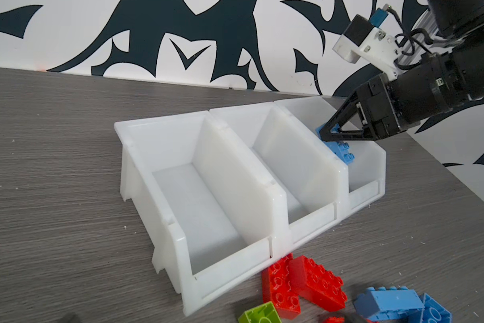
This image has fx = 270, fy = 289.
If the long red lego near (x=316, y=285) were pushed directly away from the centre of the photo, which way would it move in the image, right or left? Right
After flipping this image so left swaps with right, is the long red lego near (x=316, y=285) on the right or left? Left
